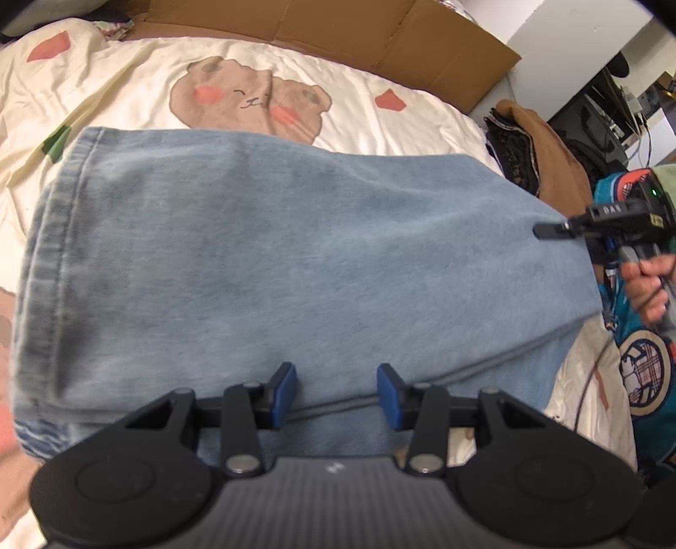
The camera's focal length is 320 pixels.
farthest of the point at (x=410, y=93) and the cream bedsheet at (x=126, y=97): The point at (x=410, y=93).
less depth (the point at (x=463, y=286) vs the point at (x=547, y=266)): The point at (x=463, y=286).
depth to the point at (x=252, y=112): 29.8 cm.
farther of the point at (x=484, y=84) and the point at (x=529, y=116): The point at (x=484, y=84).
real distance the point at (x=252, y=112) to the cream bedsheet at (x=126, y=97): 15.9 cm.
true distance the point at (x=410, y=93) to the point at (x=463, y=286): 46.7 cm.
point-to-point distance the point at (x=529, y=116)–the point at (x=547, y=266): 37.9 cm.
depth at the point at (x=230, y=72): 31.9 cm.
